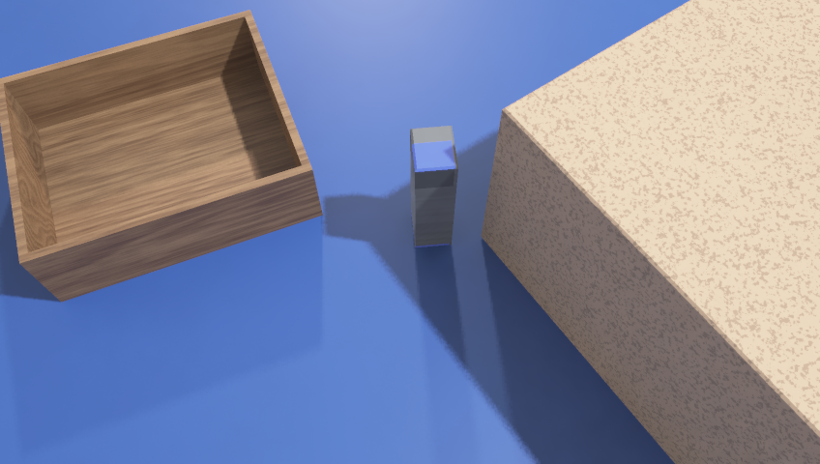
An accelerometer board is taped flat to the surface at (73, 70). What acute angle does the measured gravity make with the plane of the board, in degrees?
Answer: 1°
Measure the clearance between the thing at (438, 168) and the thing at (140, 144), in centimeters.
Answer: 4 centimeters
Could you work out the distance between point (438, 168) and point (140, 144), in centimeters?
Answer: 16 centimeters
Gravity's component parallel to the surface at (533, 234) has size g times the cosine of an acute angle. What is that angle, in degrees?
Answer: 0°
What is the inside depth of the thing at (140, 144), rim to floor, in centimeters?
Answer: 3 centimeters
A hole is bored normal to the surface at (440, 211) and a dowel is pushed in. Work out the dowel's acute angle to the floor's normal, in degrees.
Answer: 90°
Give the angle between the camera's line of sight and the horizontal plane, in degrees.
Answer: 61°
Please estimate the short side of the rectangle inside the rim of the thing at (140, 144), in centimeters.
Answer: 9 centimeters
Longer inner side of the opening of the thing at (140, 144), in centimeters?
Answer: 11 centimeters
